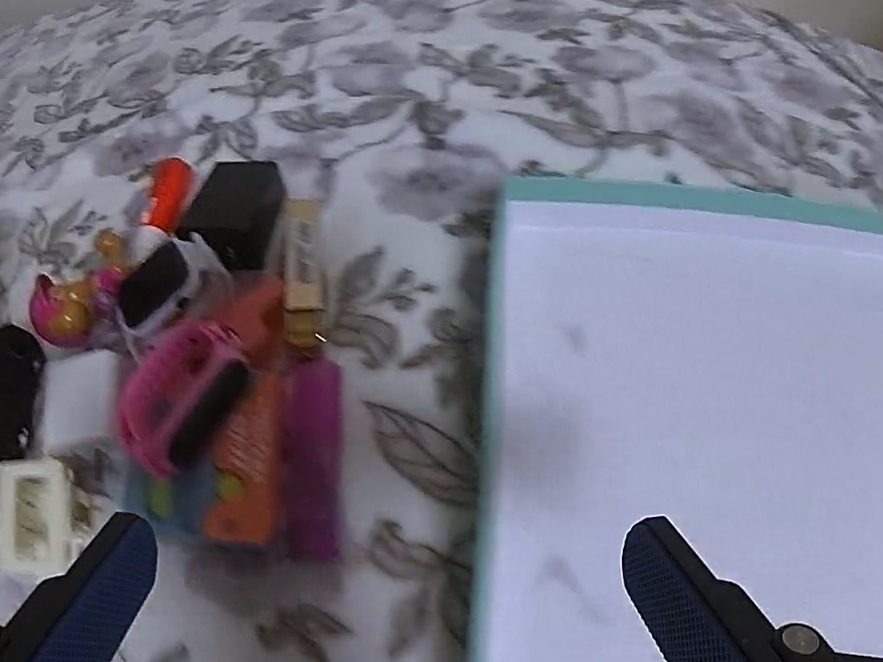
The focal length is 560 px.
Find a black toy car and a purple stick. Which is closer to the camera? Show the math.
Black toy car: at (7, 390), depth ≈ 23.9 cm
Purple stick: at (313, 459), depth ≈ 21.2 cm
Compare the depths: 21.2 < 23.9
Closer to the camera: purple stick
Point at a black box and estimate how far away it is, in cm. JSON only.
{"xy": [238, 207], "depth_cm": 25.7}
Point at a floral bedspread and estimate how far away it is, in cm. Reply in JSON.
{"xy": [284, 624], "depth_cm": 19.0}
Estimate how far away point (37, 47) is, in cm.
50.4
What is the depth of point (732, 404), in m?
0.199
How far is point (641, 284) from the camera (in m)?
0.232
